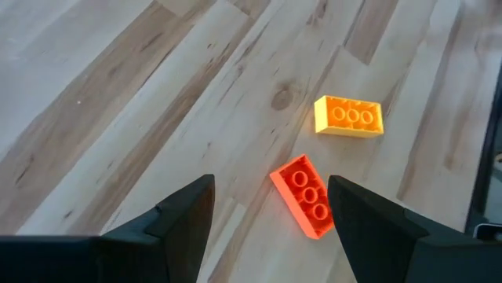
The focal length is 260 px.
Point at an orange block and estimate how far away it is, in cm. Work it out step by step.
Position in the image: (296, 180)
Edge pixels: (287, 164), (327, 230)
Size in the image = √((327 − 287)² + (230 − 164)²) = 77 px
Physical size ≈ 6.5 cm
Distance = focal length × physical size / size in the image = 260 × 6.5 / 77 = 21.9 cm
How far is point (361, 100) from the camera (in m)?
0.280
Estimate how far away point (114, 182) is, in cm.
19.5
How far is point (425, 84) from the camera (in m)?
0.314
